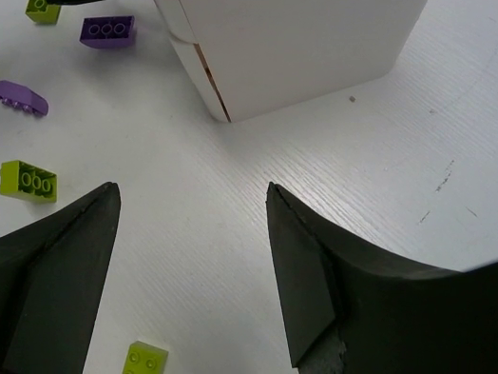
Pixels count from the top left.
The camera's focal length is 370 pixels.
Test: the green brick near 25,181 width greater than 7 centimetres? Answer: no
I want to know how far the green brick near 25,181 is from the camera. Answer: 36.8 centimetres
